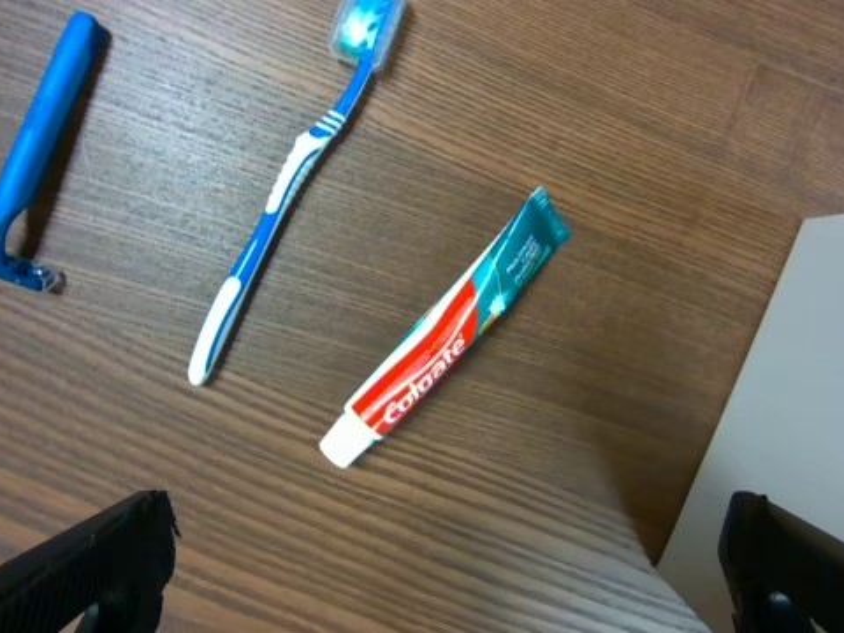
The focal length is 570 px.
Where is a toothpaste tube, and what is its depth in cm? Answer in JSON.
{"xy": [442, 334], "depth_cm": 23.7}
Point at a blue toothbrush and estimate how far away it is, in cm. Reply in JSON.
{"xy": [278, 206], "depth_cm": 23.7}
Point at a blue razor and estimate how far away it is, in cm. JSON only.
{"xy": [21, 167], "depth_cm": 21.9}
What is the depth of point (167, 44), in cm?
23.6
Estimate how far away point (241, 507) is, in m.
0.251
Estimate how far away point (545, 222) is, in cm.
24.6
